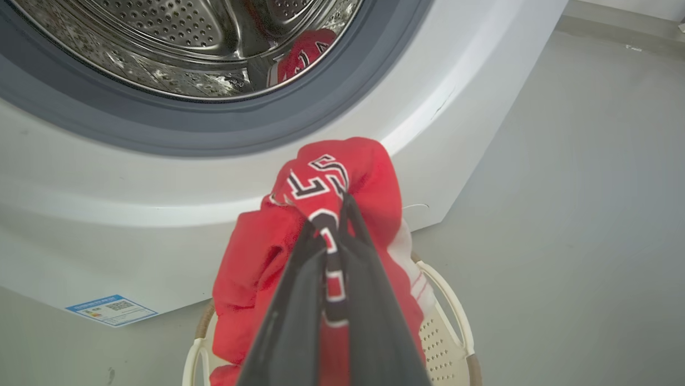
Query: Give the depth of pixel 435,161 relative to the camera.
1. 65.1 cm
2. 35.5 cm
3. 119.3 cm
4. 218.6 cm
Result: 2
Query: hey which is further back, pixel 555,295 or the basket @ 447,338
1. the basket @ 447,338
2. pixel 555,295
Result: 2
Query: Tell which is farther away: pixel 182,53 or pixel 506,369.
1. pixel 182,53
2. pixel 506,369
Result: 1
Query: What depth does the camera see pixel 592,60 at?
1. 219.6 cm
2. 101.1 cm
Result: 2
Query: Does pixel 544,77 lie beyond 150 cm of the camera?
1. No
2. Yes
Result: 1
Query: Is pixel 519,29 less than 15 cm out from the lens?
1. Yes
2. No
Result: 2
